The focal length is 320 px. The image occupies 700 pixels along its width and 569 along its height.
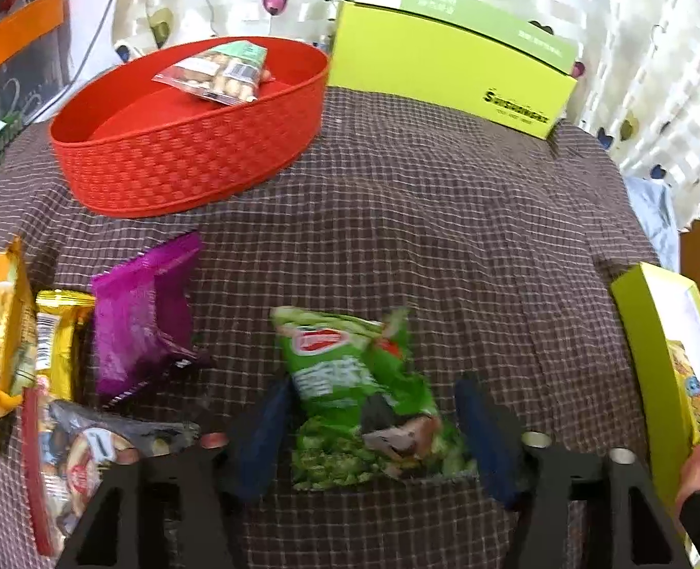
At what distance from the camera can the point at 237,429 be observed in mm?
79

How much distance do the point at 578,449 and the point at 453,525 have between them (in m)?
0.081

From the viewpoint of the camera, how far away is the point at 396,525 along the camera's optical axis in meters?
0.095

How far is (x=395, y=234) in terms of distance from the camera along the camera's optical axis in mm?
167

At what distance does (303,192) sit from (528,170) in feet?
0.627

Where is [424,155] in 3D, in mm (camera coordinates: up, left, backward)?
(96, -54, -215)

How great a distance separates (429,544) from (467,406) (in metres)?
0.065

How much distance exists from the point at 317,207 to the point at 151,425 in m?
0.135

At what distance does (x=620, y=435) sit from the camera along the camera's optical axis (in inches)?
4.70

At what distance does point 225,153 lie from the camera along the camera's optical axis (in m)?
0.140

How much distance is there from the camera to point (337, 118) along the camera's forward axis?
0.770ft

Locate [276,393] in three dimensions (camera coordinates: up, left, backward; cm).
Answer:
(-3.6, 2.5, -9.9)

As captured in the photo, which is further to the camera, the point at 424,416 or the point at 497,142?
the point at 497,142

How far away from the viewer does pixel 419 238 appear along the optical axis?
168 mm

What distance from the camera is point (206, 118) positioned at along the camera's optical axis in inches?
4.66

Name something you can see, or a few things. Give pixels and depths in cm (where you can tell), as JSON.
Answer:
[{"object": "purple packet", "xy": [139, 322], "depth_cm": 9.4}, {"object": "checked tablecloth", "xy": [425, 220], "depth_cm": 17.5}, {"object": "lime box", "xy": [451, 66], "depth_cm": 24.2}, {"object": "red basket", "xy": [185, 164], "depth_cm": 13.2}, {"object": "green snack bag", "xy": [364, 394], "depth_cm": 10.0}, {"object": "gold bar", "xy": [59, 343]}]

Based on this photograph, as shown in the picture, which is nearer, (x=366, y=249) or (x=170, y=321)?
(x=170, y=321)

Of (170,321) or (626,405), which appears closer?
(170,321)
